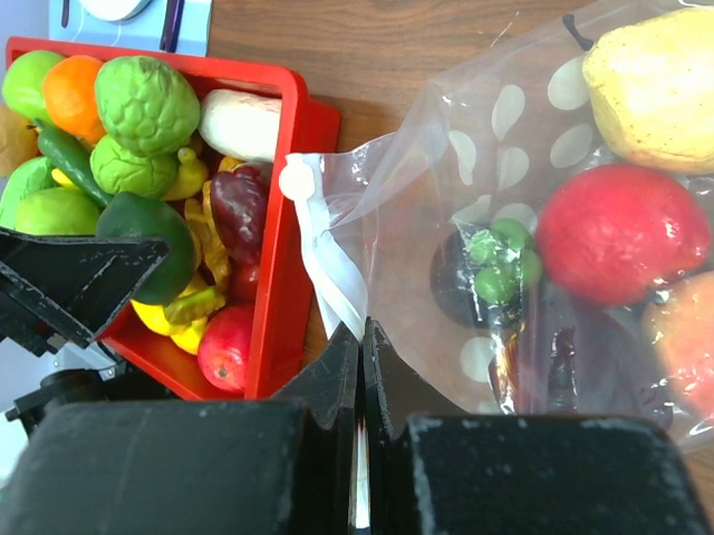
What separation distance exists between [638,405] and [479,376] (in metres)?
0.090

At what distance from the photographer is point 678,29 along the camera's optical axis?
21.9 centimetres

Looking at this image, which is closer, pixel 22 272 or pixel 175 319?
pixel 22 272

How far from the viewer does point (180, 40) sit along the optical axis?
44.6 centimetres

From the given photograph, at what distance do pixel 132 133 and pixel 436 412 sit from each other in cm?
33.7

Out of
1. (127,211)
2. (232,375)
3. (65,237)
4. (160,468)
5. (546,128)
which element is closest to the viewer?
(160,468)

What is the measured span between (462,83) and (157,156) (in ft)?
0.848

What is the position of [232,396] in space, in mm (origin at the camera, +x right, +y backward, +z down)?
(-119, -391, 109)

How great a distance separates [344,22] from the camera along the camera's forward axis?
34.6 centimetres

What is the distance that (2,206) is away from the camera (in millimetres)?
432

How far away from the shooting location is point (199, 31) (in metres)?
0.430

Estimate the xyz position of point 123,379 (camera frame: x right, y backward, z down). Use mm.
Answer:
(-272, -487, 118)

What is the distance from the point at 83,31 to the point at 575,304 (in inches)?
24.79

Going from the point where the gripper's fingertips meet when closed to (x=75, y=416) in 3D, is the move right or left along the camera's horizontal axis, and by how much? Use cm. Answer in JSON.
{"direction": "left", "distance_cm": 2.1}

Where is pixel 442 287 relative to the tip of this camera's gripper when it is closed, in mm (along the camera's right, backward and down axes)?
(50, -133, -10)

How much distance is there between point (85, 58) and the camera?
1.235 feet

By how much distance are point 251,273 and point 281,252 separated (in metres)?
0.088

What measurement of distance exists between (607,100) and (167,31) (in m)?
0.427

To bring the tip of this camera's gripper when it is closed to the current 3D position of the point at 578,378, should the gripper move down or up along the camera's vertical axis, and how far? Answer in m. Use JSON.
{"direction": "down", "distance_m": 0.044}

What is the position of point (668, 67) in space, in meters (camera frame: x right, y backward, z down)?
(0.152, -0.218, -0.104)

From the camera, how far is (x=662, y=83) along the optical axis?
0.719 ft

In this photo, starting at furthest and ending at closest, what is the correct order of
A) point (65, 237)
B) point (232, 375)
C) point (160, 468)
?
point (232, 375) > point (65, 237) > point (160, 468)

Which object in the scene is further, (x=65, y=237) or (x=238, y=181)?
(x=238, y=181)

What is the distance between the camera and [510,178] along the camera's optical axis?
289mm

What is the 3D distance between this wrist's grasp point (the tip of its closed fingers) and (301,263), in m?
0.215

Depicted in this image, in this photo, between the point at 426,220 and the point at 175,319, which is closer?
the point at 426,220

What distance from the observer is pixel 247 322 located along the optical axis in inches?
14.85
